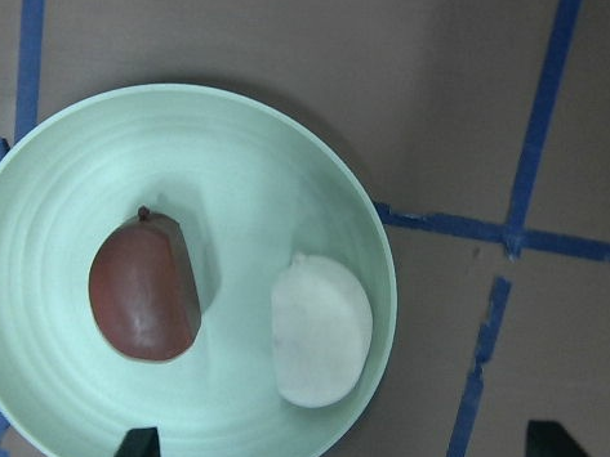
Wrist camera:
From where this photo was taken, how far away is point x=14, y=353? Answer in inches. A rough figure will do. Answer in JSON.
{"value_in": 11}
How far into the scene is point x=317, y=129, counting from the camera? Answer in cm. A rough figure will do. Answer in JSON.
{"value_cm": 28}
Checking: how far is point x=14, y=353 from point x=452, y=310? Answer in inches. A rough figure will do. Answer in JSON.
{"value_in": 9}
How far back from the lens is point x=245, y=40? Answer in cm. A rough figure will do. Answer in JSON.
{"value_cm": 27}
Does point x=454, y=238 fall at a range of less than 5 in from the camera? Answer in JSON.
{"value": false}
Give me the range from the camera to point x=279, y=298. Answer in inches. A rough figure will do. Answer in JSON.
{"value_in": 10}
